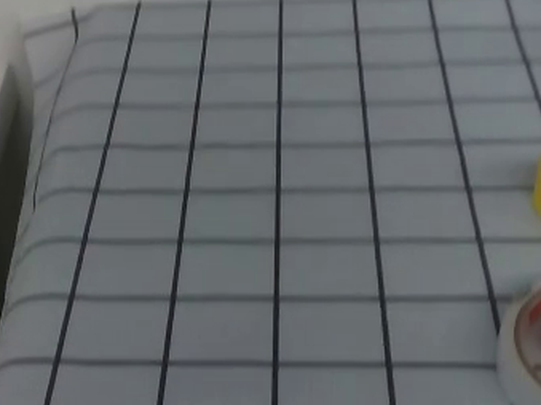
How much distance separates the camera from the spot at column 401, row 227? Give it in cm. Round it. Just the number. 51
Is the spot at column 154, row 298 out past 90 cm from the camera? No.
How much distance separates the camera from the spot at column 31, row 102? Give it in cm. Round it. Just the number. 77
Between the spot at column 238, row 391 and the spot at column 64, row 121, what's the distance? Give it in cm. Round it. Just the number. 25
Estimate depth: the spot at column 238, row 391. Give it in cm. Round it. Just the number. 42
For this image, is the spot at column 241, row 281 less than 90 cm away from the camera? Yes.
